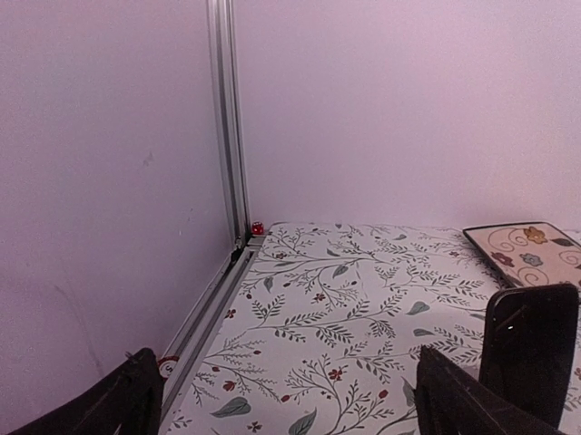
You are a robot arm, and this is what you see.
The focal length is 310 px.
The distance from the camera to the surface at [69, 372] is 0.189 metres.
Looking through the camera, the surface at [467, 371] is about 0.233 metres away.
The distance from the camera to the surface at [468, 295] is 0.329 metres.
